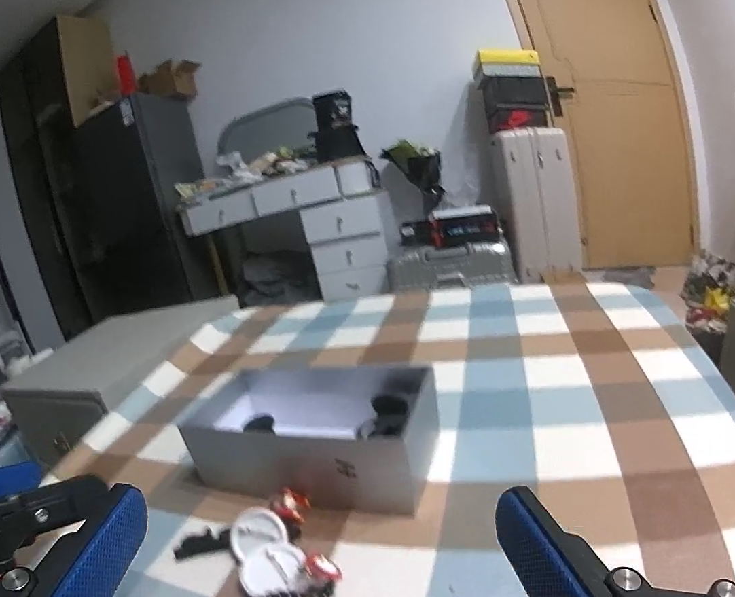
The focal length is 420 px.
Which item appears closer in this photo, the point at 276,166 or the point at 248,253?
the point at 276,166

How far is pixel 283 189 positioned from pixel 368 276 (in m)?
0.533

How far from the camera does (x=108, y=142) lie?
5.902 ft

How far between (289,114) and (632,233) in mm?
1913

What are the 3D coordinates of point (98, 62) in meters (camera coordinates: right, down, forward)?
(-1.645, -1.636, 1.995)

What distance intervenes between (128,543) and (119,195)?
7.517 ft

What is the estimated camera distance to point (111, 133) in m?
1.778

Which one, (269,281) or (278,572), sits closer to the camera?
(278,572)

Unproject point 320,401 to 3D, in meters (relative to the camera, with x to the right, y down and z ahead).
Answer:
(-0.041, 0.089, 0.353)

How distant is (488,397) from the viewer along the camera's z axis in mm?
366

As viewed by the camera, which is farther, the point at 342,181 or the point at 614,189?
the point at 614,189

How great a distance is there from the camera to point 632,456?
24.7cm

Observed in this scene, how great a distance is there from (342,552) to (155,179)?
2.071m

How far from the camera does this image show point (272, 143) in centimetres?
210.0

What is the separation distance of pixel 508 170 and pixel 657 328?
124.9 centimetres

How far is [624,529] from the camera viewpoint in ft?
0.624

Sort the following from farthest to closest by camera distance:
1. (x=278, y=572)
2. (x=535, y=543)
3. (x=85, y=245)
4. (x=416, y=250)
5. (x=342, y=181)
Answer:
(x=85, y=245) > (x=342, y=181) > (x=416, y=250) > (x=278, y=572) > (x=535, y=543)

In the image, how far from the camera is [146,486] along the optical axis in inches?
12.31

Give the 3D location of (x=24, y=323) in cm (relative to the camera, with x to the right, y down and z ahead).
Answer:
(-261.1, 7.7, 242.8)

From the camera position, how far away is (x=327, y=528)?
246mm

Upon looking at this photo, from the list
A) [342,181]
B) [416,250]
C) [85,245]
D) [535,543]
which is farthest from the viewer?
[85,245]

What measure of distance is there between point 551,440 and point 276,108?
2.172 m

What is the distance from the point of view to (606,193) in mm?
1917
